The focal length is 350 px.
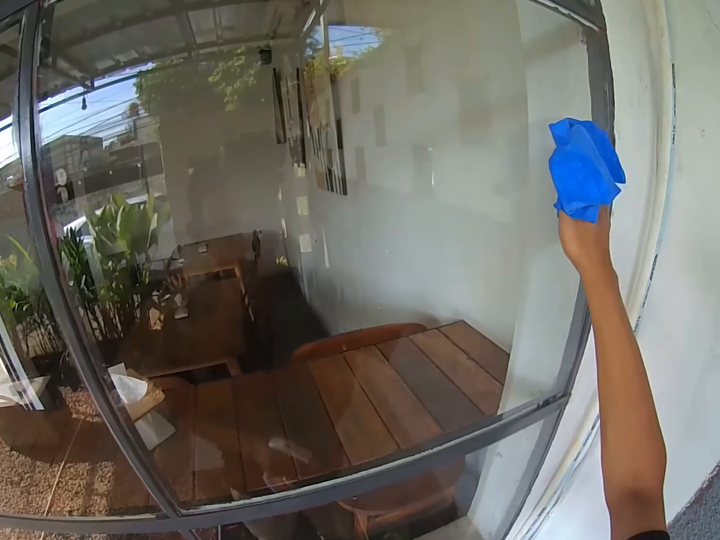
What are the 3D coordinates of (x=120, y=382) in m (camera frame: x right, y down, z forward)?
(-0.511, 0.227, 0.590)

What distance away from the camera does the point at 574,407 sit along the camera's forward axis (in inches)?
19.91

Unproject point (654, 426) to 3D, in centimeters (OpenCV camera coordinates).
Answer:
(29.8, 14.6, 23.2)

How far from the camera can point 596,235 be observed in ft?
0.974

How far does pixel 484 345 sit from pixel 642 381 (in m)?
0.675

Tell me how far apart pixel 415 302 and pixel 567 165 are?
3.626 feet

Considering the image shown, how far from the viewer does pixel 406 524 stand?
110.4 centimetres

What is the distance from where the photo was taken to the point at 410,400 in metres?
0.738

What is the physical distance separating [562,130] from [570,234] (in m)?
0.109

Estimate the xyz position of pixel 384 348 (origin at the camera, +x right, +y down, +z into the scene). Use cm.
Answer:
(6.7, 21.2, 93.5)

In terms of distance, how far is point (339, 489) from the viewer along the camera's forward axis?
0.378 metres

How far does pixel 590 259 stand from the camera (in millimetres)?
303

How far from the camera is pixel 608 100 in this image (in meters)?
0.334

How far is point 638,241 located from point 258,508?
0.678 meters

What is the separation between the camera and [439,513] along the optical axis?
1.129 metres

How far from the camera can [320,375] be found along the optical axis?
843 millimetres

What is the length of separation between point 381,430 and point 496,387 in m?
0.305
